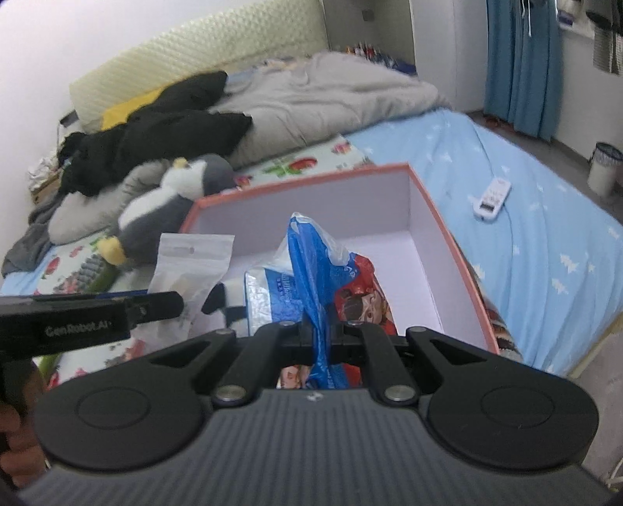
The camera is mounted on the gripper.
**Question:** how far away is the spot at pixel x=396, y=406 from the spot at pixel x=373, y=362
I need it in cm.
**Answer:** 1.8 centimetres

**Question:** Okay, the spot at pixel x=474, y=285 versus the spot at pixel x=518, y=321: which one's closer to the camera?
**Answer:** The spot at pixel x=474, y=285

**Question:** What is the Euclidean distance between the spot at pixel x=518, y=321 and the spot at pixel x=333, y=357, in cm?
**Answer:** 30.7 centimetres

**Question:** The spot at pixel x=474, y=285 and the spot at pixel x=96, y=263: distance, in cm?
**Answer:** 61.9 centimetres

